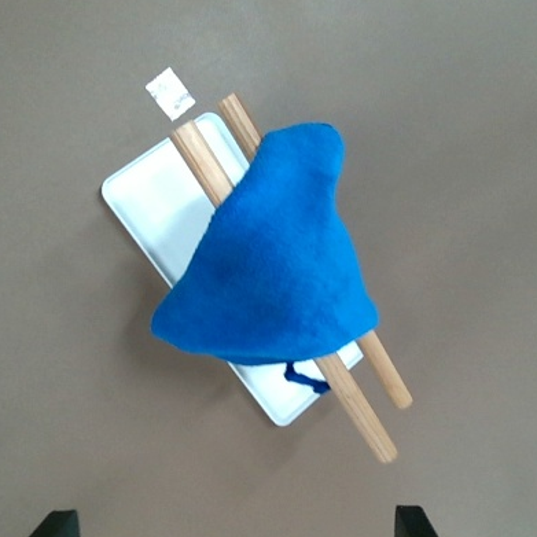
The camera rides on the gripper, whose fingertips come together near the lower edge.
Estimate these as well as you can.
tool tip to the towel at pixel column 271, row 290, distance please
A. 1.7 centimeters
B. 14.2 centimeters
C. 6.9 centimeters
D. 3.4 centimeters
B
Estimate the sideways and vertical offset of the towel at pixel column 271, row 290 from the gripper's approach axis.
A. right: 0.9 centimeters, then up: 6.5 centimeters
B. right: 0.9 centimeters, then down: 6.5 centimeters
A
